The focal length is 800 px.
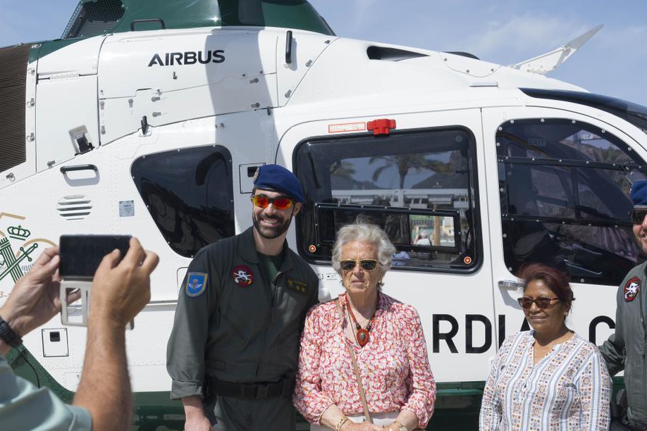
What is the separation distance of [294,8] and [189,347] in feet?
8.03

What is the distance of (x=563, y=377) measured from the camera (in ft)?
10.8

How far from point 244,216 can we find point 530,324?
1.54 metres

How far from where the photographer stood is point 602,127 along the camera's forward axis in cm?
412

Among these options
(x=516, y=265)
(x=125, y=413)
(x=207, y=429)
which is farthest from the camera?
(x=516, y=265)

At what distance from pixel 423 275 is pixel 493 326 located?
421 mm

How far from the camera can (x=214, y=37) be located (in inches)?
173

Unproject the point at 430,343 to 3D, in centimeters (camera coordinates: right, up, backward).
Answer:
(53, -64, -406)

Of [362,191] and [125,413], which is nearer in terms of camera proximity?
[125,413]

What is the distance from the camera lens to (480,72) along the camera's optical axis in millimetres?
4632

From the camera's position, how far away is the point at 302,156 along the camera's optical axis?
421 centimetres

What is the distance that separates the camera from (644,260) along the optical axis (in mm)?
3970

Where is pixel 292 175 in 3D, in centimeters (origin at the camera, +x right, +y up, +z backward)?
(-14, 17, -340)

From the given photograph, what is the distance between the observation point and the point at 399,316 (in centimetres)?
343

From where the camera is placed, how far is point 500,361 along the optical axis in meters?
3.49

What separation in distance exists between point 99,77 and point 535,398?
2807mm

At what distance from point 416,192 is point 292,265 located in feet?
3.11

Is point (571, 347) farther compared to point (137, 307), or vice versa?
point (571, 347)

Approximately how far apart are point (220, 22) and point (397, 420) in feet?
8.40

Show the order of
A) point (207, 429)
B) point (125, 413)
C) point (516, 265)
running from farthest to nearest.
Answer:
point (516, 265), point (207, 429), point (125, 413)

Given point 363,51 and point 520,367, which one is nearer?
point 520,367

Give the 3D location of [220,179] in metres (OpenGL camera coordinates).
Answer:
(-0.55, 0.19, -4.22)

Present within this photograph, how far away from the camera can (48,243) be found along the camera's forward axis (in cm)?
431
